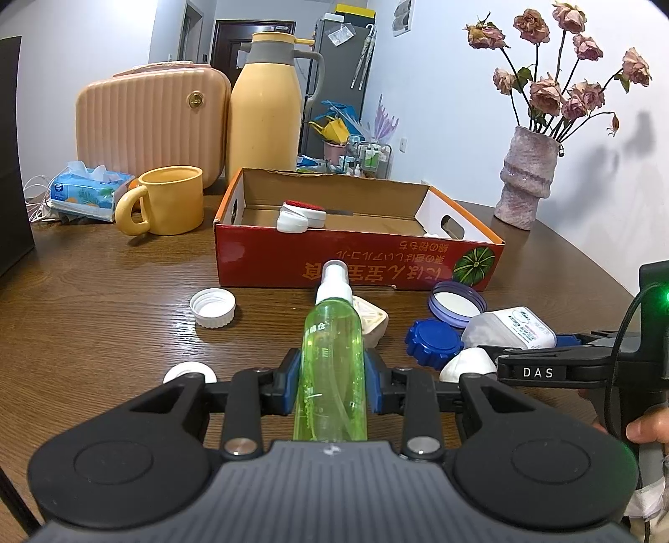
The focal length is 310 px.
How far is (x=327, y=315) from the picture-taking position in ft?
0.51

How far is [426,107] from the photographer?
1.54 meters

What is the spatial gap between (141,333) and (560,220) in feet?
3.22

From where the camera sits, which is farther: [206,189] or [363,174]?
[363,174]

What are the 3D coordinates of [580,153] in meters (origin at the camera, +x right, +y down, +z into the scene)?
(0.686, -0.348, 0.612)

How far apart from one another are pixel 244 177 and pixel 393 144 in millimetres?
1838

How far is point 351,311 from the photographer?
16.0cm

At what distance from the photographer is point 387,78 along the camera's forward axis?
211.1 cm

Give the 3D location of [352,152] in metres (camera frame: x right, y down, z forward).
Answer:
(0.137, -0.930, 2.170)

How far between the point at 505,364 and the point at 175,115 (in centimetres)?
57.3

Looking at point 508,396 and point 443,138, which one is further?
point 443,138

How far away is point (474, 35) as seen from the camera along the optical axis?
0.37m

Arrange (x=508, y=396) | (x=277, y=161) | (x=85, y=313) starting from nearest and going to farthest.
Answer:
1. (x=508, y=396)
2. (x=85, y=313)
3. (x=277, y=161)

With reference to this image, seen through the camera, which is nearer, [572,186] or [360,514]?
[360,514]

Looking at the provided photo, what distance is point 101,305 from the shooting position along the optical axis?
25.1cm

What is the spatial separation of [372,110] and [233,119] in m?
2.38

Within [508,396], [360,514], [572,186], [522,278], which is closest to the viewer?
[360,514]

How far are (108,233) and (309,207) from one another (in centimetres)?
30.7

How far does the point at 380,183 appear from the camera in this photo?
0.51 meters

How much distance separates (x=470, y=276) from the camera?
0.35 metres

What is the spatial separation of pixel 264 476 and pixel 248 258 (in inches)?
10.19

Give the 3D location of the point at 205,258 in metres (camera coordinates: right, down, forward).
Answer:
(-0.153, -0.024, 0.351)

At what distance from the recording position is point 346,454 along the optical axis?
5.7 cm
